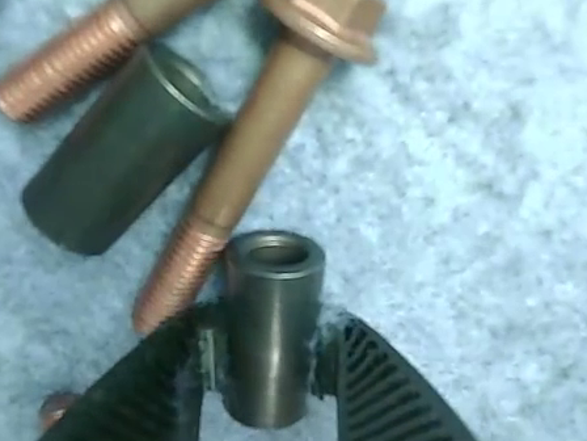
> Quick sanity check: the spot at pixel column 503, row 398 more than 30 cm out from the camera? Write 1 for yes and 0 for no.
0
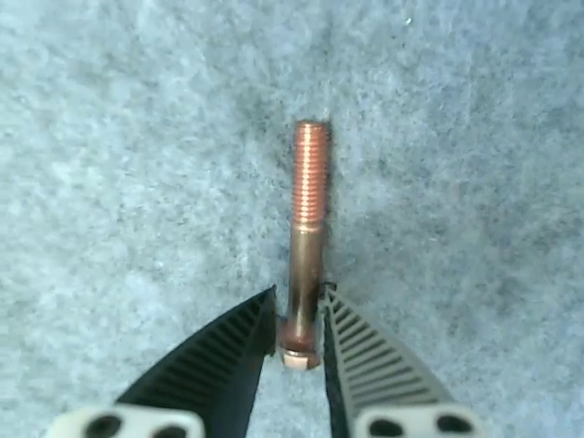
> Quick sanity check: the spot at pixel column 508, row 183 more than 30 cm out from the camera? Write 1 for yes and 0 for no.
0
